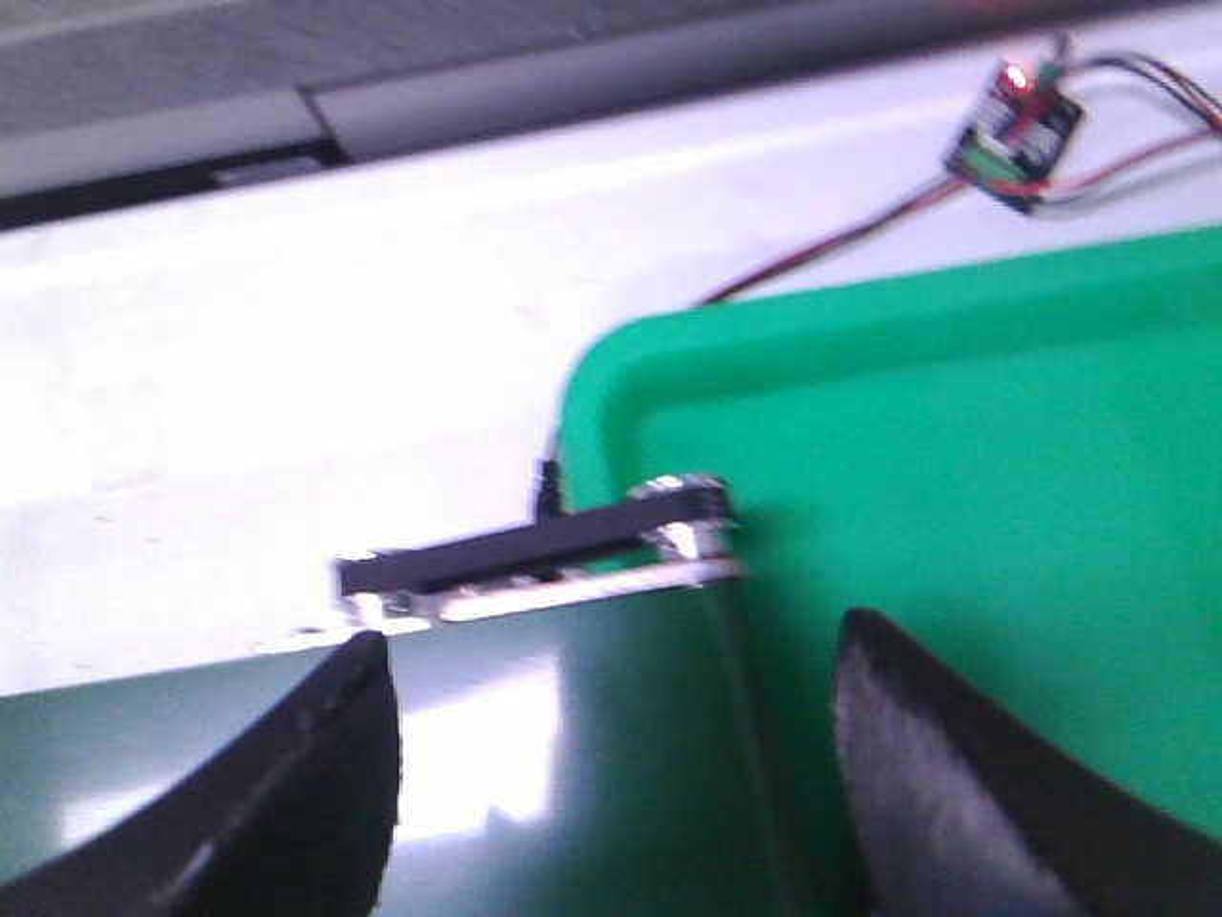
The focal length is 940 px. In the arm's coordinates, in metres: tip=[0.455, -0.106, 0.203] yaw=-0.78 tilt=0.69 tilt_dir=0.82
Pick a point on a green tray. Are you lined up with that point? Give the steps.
Green tray: pixel (974, 453)
Spot straight below the gripper: (640, 727)
Offset right in the picture ≈ 0.110 m
Offset up in the picture ≈ 0.085 m
Picture right, in the arm's axes = (cos(yaw), sin(yaw)) = (cos(-0.78), sin(-0.78)) = (0.711, -0.703)
Picture up, in the arm's axes = (-sin(yaw), cos(yaw)) = (0.703, 0.711)
Move = offset right × picture right + offset up × picture up = 0.110 × (0.711, -0.703) + 0.085 × (0.703, 0.711) = (0.138, -0.017) m
Goal = tip + move = (0.455, -0.106) + (0.138, -0.017) = (0.593, -0.123) m
Length of the move = √(0.138² + (-0.017)²) = 0.139 m
Lined up (within 0.02 m)? 0.139 ≥ 0.02, so no
